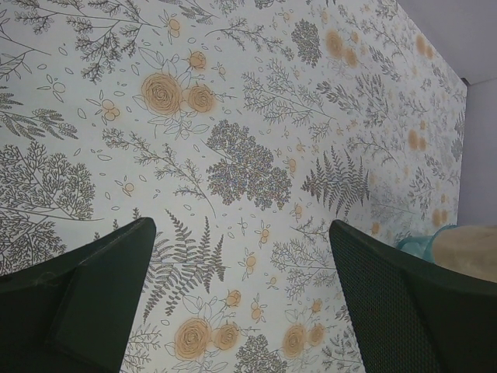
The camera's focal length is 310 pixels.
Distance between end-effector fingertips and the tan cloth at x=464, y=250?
Around 16.7 in to the tan cloth at x=464, y=250.
